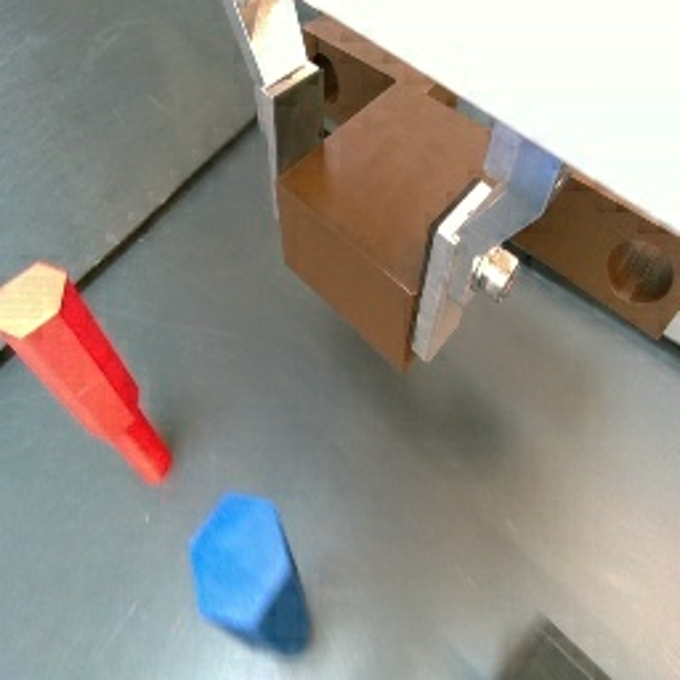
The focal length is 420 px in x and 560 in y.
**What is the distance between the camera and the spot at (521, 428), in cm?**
Somewhere near 20.9cm.

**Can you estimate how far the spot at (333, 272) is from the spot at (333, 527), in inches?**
I get 3.7in.

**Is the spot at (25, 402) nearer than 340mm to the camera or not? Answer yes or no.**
Yes

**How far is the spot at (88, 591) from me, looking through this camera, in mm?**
It's about 184mm away.

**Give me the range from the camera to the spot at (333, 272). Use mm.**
I'd estimate 148mm.

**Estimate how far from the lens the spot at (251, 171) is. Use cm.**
Its depth is about 30.3cm.

